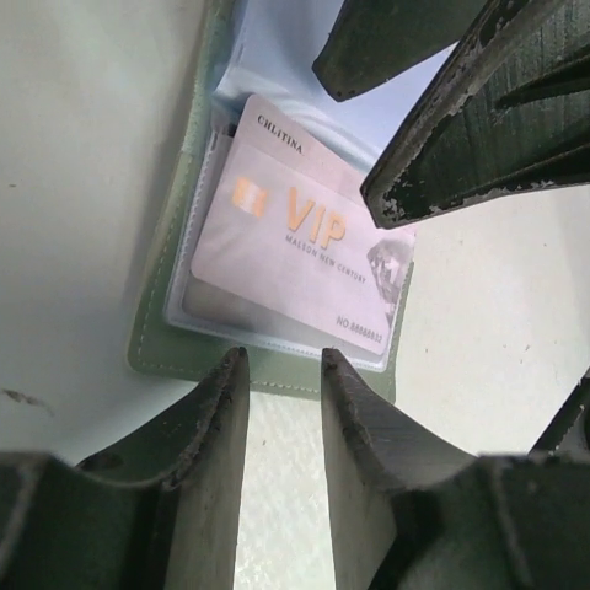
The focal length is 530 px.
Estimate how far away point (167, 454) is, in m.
0.077
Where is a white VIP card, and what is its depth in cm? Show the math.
Position in the image: (295, 252)
Opposite edges: (280, 313), (343, 162)
Span in the image = √((343 − 280)² + (313 − 162)²) = 164 px
Actual span ≈ 5.3 cm
Depth = focal length × actual span ÷ span in the image = 530 × 5.3 ÷ 164 = 17.1 cm
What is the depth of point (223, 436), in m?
0.090
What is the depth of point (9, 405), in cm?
11.8
